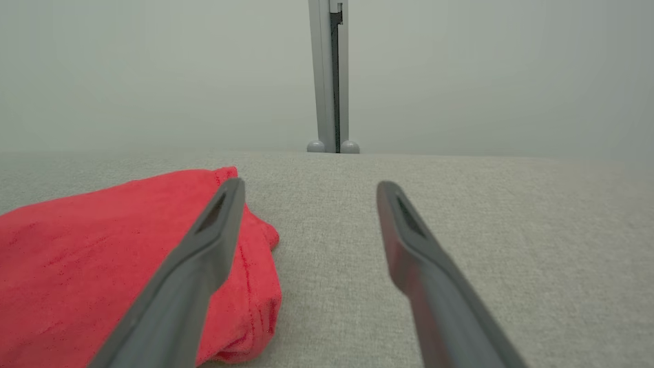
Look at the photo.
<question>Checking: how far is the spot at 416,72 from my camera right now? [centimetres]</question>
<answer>Somewhere near 59.3 cm.</answer>
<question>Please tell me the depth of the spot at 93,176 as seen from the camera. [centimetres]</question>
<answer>Approximately 37.3 cm.</answer>
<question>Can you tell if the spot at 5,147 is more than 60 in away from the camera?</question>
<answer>No</answer>
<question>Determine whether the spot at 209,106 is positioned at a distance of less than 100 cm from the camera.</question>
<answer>Yes</answer>
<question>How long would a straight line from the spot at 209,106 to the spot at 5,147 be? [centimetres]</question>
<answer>Straight line: 64.9 cm.</answer>
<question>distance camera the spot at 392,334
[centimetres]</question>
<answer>It's roughly 19.2 cm from the lens.</answer>
